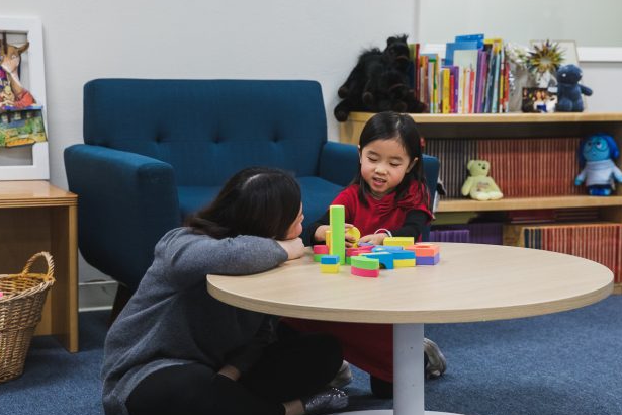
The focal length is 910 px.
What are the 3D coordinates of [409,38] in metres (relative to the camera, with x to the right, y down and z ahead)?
(0.40, -0.68, 3.69)

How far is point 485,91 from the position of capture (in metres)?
3.47

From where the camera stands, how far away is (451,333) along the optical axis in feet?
9.63

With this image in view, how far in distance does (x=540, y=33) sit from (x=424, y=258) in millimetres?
2367

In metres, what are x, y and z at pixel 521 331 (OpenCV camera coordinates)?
(0.68, 0.40, 2.95)

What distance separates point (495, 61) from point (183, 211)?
1.46 meters

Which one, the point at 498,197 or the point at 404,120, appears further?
the point at 498,197

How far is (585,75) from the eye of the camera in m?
3.89

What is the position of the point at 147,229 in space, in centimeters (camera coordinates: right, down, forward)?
(-45, 6, 249)

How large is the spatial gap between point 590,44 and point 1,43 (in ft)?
7.98

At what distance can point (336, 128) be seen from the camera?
3.62 m

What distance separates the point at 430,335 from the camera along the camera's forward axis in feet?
9.54

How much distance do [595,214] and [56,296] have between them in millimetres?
2168

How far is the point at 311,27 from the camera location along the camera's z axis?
3531mm

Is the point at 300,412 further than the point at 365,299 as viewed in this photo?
Yes

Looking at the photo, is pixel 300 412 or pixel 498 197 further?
pixel 498 197

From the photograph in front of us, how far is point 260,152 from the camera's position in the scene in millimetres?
3225

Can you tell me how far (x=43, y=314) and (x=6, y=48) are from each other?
924 mm

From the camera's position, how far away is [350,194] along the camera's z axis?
2.32 m

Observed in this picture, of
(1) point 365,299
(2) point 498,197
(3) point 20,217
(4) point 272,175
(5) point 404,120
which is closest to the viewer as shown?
(1) point 365,299

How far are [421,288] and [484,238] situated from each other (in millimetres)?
2065

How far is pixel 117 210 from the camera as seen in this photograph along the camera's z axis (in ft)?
8.50

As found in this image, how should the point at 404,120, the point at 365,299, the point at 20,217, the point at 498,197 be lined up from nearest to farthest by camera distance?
1. the point at 365,299
2. the point at 404,120
3. the point at 20,217
4. the point at 498,197
